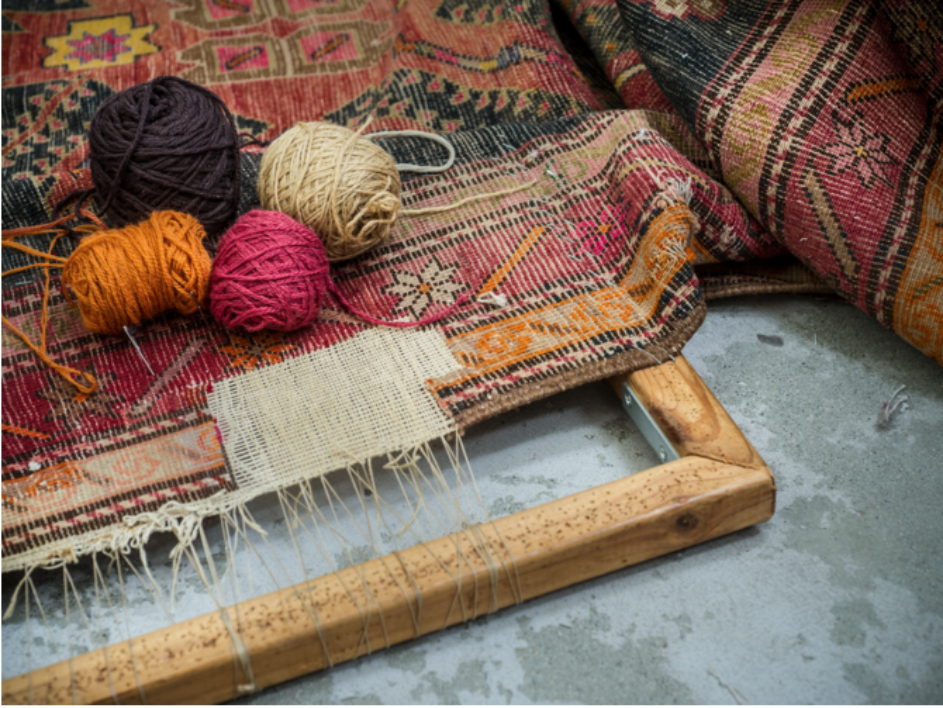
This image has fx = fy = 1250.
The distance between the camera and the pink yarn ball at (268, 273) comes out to 66.2 centimetres.
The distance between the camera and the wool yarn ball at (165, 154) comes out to 69.0 centimetres.
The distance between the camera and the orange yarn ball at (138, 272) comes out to 65.6 centimetres.
